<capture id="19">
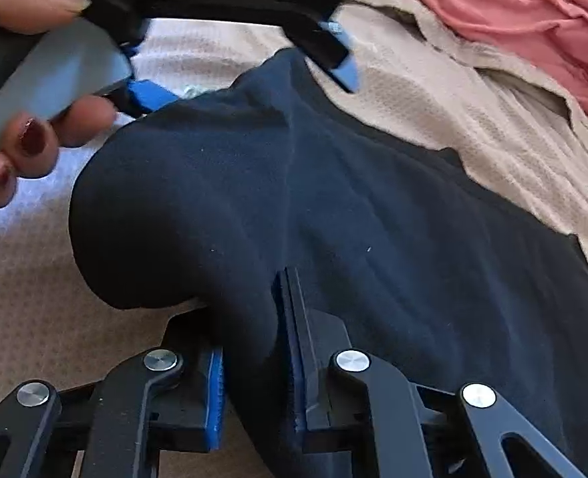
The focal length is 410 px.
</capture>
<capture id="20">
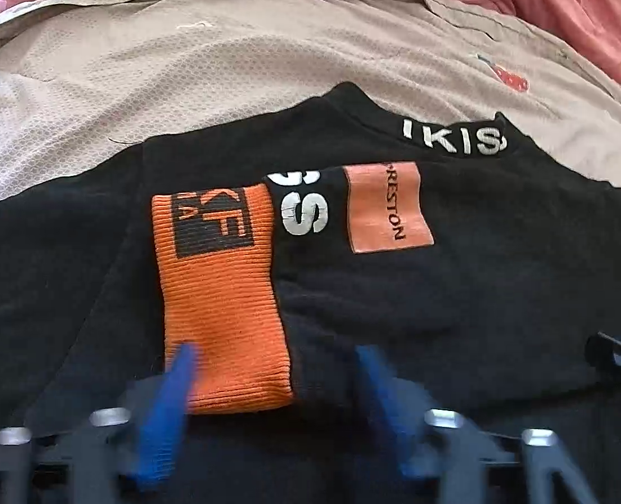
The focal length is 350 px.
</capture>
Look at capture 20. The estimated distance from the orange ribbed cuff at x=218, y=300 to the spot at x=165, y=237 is 3cm.
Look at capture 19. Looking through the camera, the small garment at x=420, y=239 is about 20cm away.
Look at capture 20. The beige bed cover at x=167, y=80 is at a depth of 20cm.
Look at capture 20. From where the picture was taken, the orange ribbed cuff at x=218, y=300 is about 12cm away.
